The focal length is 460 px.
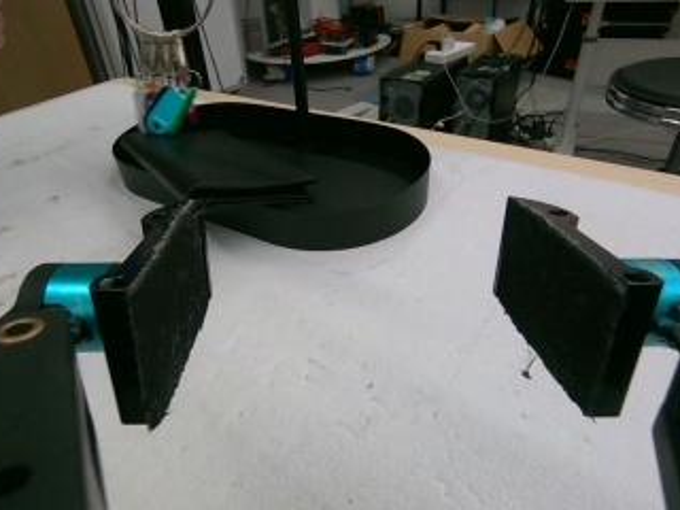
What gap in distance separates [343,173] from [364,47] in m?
2.820

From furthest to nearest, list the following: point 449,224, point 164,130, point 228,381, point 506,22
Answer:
point 506,22 → point 164,130 → point 449,224 → point 228,381

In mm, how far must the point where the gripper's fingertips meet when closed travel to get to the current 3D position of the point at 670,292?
62

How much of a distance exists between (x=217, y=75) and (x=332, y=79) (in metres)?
0.776

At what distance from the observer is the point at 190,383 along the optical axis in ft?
0.738

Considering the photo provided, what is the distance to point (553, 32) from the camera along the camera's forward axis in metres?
2.427

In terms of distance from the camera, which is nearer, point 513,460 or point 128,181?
point 513,460

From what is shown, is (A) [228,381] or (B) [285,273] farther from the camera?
(B) [285,273]

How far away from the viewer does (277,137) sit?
0.461m

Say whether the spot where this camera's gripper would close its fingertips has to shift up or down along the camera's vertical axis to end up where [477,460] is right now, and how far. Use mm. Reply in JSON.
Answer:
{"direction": "down", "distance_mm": 76}

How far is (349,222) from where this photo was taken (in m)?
0.297

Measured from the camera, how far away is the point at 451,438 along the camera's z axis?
0.197 meters

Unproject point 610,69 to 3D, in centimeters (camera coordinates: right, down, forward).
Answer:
(88.7, -61.1, 155.3)

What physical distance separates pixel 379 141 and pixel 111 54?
73.65 inches

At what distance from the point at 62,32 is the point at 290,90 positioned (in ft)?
4.049

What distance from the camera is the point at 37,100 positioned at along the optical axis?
1.796m

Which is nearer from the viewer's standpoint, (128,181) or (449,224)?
(449,224)

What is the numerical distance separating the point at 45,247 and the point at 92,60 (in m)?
1.853

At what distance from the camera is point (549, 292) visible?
9.3cm

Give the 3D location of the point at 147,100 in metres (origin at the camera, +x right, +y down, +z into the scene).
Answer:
(-0.164, -0.132, 0.384)

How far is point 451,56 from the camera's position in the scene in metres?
1.671

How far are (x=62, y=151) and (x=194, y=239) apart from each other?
0.475 m

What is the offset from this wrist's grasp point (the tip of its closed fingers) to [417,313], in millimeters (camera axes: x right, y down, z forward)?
(39, 26, 145)

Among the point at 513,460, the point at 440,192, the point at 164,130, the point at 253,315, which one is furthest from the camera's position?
the point at 164,130

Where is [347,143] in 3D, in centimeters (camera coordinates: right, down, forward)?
(0.6, -10.3, 42.7)

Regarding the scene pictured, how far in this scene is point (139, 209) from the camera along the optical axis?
0.369 meters

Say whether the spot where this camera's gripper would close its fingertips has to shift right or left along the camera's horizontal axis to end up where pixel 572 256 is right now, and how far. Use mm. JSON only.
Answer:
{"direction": "right", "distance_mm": 38}
